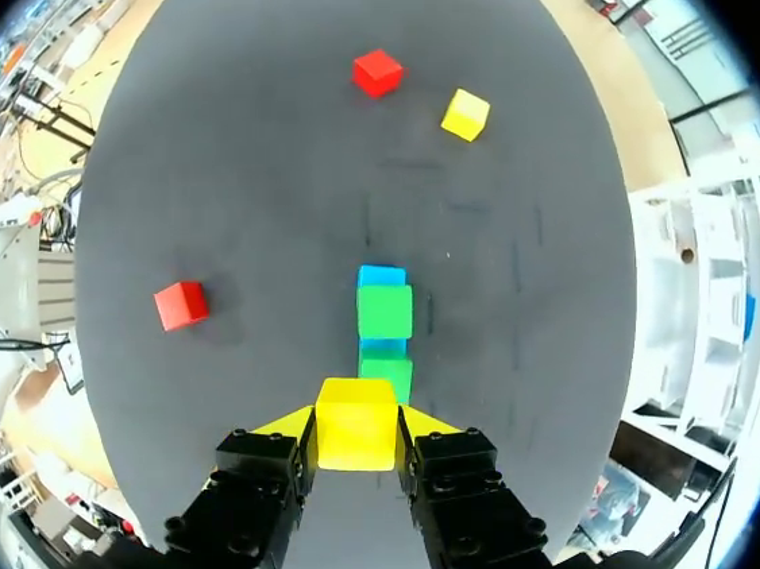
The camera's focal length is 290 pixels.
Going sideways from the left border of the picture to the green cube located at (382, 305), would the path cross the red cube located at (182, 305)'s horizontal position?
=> Yes
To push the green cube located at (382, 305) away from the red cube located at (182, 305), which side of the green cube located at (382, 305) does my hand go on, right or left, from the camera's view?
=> Left
